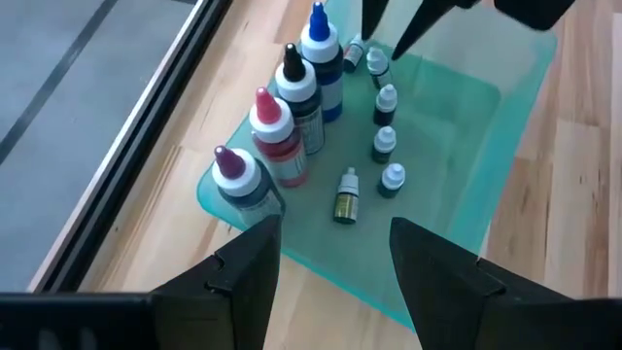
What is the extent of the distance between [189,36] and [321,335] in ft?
1.075

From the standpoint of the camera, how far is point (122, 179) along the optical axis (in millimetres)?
290

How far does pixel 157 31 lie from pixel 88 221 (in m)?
1.611

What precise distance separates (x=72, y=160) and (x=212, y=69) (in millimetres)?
1353

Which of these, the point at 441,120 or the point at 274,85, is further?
the point at 274,85

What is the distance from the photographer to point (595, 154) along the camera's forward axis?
0.274 m

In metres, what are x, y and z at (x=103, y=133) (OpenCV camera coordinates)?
(-0.920, -0.197, 1.371)

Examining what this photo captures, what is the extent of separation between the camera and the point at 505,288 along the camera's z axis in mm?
62

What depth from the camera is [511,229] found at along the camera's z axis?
257mm

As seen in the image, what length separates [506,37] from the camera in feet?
1.074

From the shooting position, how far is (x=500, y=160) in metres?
0.279

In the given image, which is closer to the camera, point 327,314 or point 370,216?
point 327,314

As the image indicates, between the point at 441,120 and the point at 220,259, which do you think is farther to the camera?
the point at 441,120

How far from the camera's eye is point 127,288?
265mm

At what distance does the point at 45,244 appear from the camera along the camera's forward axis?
3.980ft

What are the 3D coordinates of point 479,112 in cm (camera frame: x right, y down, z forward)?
(15.9, -6.3, 29.8)

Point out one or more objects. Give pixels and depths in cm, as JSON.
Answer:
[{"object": "blue-topped bottle", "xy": [319, 59], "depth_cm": 23.2}]

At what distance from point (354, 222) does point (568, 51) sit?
11.16 inches
